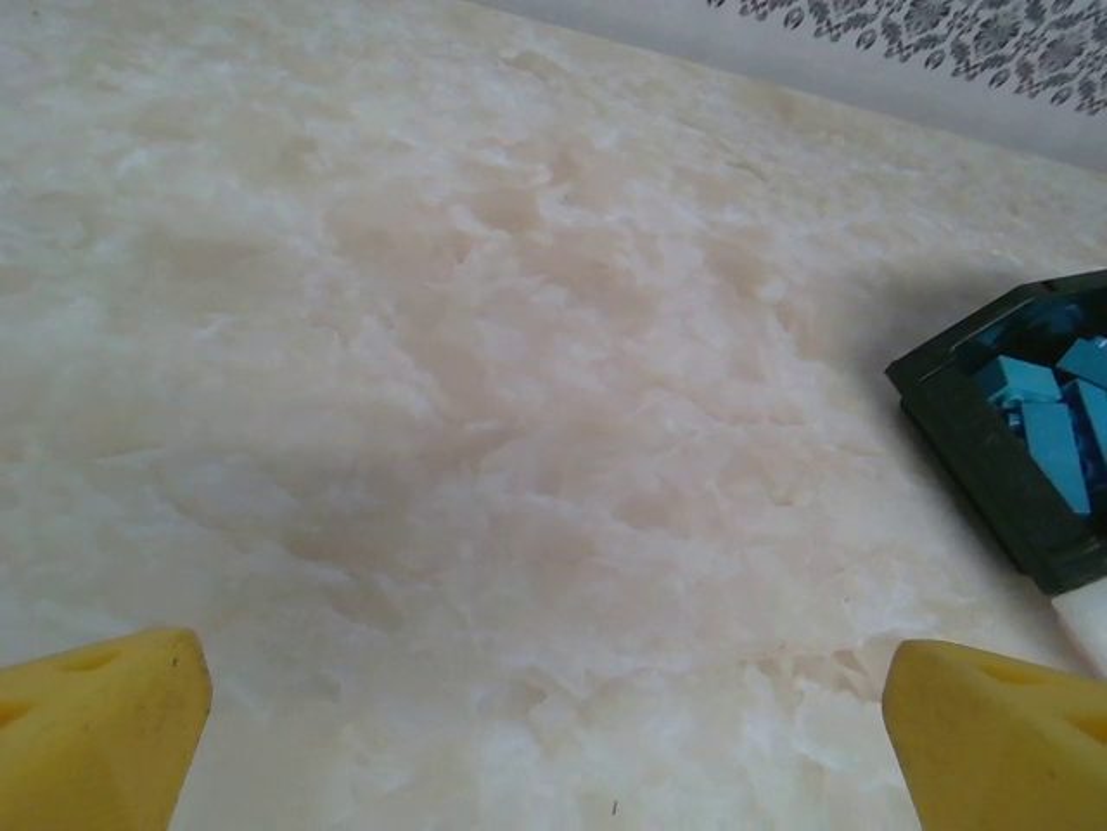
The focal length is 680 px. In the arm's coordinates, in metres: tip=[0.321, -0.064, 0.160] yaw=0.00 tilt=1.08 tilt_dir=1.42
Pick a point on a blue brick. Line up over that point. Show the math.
Blue brick: at (1047, 423)
Going straight down, the gripper lands at: (415, 790)
Gap right in the image ≈ 0.284 m
Gap up in the image ≈ 0.164 m
Image right, in the arm's axes = (cos(yaw), sin(yaw)) = (cos(0.00), sin(0.00)) = (1.000, 0.000)
Image up, in the arm's axes = (-sin(yaw), cos(yaw)) = (0.000, 1.000)
Move = gap right * image right + gap up * image up = 0.284 * (1.000, 0.000) + 0.164 * (0.000, 1.000) = (0.284, 0.164) m
New position = tip + move = (0.321, -0.064) + (0.284, 0.164) = (0.605, 0.100) m
Distance to move = sqrt(0.284^2 + 0.164^2) = 0.328 m
Lined up before moving (within 0.02 m)? 0.328 >= 0.02, so no
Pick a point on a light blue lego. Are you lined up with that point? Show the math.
Light blue lego: at (1012, 381)
Going straight down, the gripper lands at: (415, 790)
Gap right in the image ≈ 0.272 m
Gap up in the image ≈ 0.186 m
Image right, in the arm's axes = (cos(yaw), sin(yaw)) = (cos(0.00), sin(0.00)) = (1.000, 0.000)
Image up, in the arm's axes = (-sin(yaw), cos(yaw)) = (0.000, 1.000)
Move = gap right * image right + gap up * image up = 0.272 * (1.000, 0.000) + 0.186 * (0.000, 1.000) = (0.272, 0.186) m
New position = tip + move = (0.321, -0.064) + (0.272, 0.186) = (0.593, 0.122) m
Distance to move = sqrt(0.272^2 + 0.186^2) = 0.330 m
Lined up (within 0.02 m)? 0.330 >= 0.02, so no
